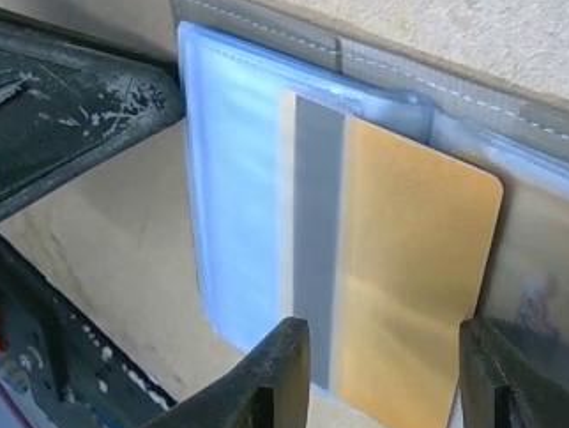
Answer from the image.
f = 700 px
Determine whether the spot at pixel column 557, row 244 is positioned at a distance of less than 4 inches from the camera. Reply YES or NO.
NO
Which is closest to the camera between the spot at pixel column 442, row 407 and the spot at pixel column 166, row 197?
The spot at pixel column 442, row 407, I think.
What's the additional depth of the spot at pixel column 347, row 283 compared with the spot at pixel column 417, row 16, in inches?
Something like 1.6 inches.
